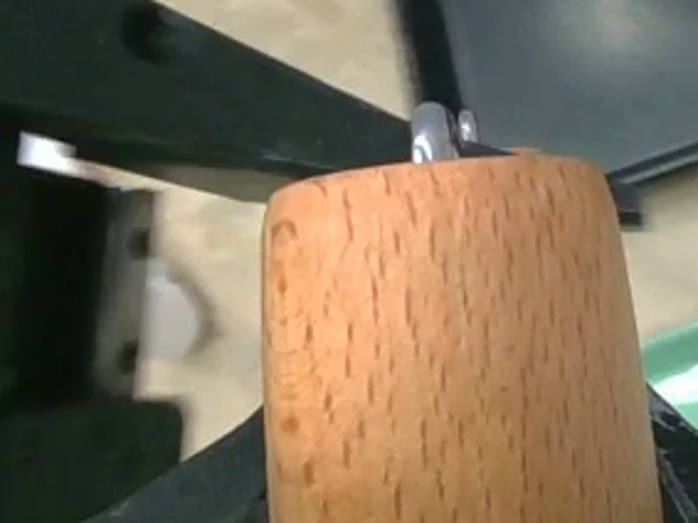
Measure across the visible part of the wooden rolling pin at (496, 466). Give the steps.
Physical size: about 3.1 cm
Edges: (271, 478), (655, 459)
Apparent size = sqrt((655 - 271)^2 + (478 - 459)^2) = 384 px
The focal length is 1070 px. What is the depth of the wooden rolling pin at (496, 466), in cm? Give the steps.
Distance from the camera = focal length * physical size / apparent size = 1070 * 3.1 / 384 = 8.6 cm
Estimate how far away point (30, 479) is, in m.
0.154
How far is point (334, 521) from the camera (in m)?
0.080
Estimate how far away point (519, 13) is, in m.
0.457
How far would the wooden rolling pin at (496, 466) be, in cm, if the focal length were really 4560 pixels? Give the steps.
Distance from the camera = focal length * physical size / apparent size = 4560 * 3.1 / 384 = 36.8 cm
